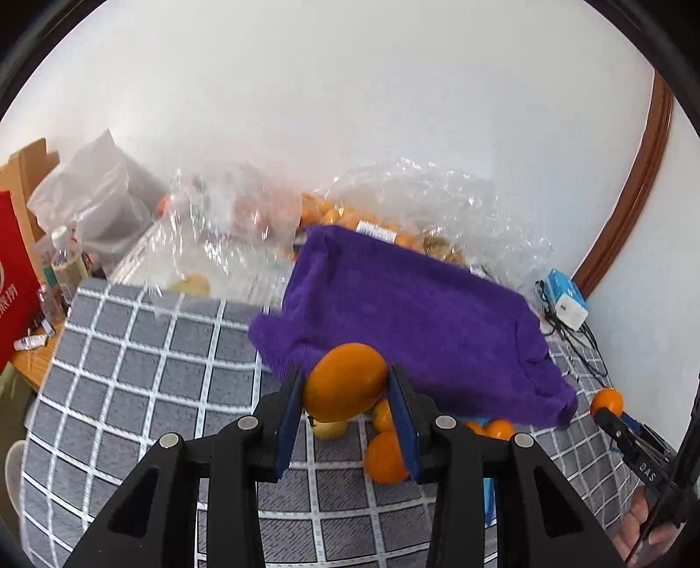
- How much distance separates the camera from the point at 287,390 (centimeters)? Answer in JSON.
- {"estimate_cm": 9.6}
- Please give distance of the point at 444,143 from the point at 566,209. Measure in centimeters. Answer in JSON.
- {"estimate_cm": 35.2}
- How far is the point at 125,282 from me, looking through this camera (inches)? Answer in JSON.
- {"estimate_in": 8.7}
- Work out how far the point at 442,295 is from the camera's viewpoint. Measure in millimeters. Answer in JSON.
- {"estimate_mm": 357}
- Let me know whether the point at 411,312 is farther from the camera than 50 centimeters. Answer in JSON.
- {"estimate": false}
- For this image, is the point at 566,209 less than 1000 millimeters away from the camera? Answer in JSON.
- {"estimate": true}
